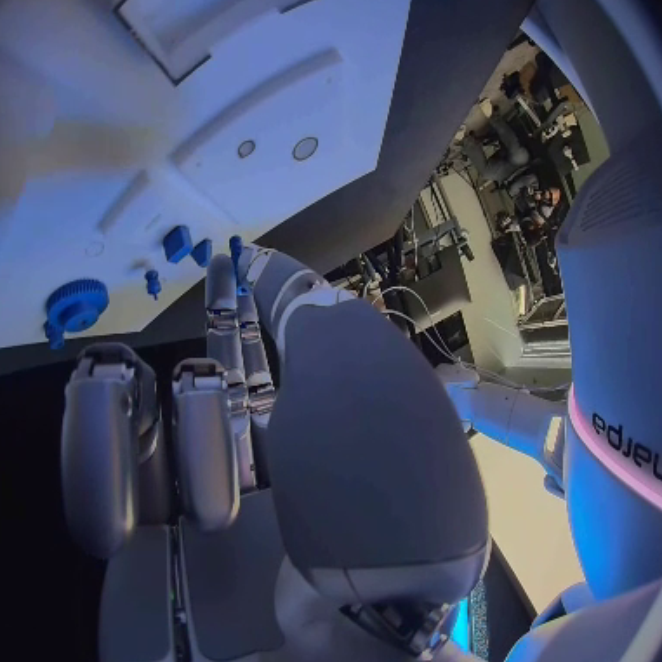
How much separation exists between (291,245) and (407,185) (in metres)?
0.218

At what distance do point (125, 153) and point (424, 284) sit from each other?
1.587 m

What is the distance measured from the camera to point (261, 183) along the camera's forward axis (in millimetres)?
175

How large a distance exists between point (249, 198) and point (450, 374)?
0.482 m

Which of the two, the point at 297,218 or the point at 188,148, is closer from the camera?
the point at 188,148

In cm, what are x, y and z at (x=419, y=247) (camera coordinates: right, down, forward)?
(59.8, -44.6, 148.8)

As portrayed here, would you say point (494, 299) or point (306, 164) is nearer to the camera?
point (306, 164)

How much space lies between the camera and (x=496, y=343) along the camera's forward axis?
299.0cm

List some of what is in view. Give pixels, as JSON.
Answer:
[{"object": "board", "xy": [61, 125]}, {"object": "gear", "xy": [75, 303]}]

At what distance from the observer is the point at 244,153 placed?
0.135 meters

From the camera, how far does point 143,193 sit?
0.355ft

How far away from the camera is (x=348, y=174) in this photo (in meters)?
0.248

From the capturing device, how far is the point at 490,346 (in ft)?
9.853

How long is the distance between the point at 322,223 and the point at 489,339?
11.495 ft

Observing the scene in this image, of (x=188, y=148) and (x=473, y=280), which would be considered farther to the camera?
(x=473, y=280)

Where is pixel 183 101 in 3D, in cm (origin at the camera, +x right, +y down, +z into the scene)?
(-7.1, -9.7, 8.2)

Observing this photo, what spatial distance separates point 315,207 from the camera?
28.9cm

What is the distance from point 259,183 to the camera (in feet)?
0.570
